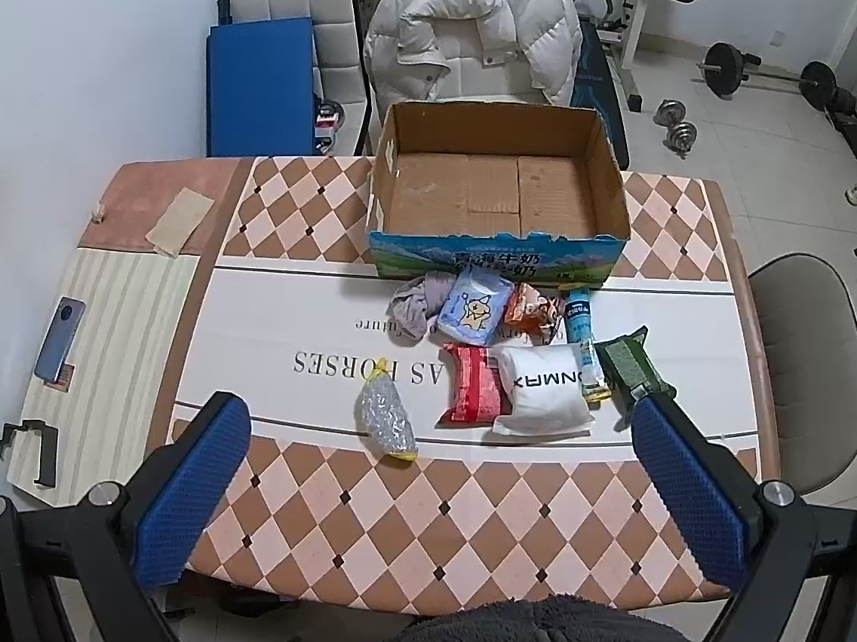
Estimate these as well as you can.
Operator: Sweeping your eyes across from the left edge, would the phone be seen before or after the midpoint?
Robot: before
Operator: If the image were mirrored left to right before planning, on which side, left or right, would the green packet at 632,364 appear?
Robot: left
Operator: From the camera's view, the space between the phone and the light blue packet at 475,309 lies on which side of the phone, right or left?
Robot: right
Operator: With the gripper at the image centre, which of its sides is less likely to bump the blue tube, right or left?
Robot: left
